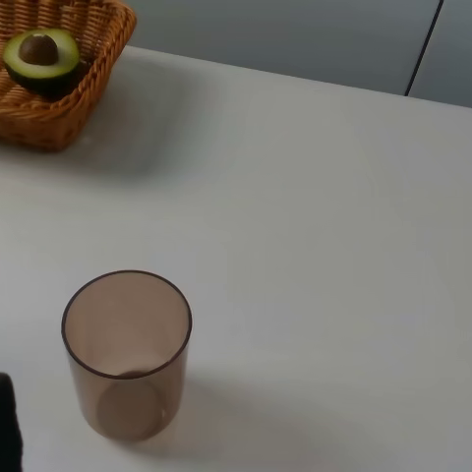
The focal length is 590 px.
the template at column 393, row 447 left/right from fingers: template not visible
basket in view: yes
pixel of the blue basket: no blue basket visible
